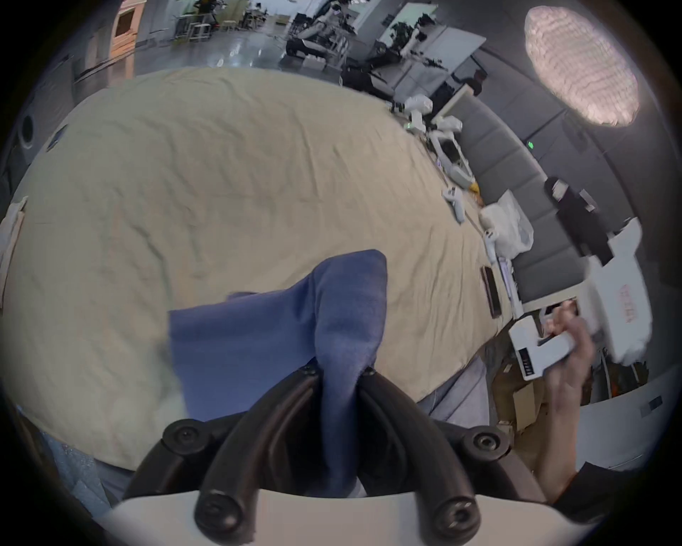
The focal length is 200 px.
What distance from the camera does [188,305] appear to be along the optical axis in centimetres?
18.4

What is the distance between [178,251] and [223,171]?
0.15 m

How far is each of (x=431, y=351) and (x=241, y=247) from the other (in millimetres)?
344

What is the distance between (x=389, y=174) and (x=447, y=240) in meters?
0.23

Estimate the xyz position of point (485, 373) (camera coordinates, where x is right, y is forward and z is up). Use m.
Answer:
(0.343, 0.363, -0.239)

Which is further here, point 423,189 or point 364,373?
point 423,189

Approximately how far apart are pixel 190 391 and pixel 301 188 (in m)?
0.33

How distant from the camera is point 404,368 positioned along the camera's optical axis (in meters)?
0.28

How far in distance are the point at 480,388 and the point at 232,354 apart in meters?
0.48

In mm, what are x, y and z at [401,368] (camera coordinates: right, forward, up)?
(92, 278, -146)

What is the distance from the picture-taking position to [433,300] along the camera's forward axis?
1.196ft

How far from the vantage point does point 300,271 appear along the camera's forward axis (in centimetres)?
26.3

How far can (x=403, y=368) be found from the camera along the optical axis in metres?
0.28

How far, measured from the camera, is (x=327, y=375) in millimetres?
88

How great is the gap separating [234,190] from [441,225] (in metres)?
0.49

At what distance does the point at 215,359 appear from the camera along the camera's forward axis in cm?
17.4

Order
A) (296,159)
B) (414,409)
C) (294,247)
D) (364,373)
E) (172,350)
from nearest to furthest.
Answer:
(414,409), (364,373), (172,350), (294,247), (296,159)

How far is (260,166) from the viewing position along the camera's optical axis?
0.968ft

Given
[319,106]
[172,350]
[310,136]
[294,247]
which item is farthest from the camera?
[319,106]

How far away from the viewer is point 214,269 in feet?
0.69

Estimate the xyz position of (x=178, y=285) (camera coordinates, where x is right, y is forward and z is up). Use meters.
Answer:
(-0.190, 0.184, -0.014)

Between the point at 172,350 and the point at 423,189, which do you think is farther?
the point at 423,189

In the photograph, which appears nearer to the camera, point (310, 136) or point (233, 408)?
point (233, 408)
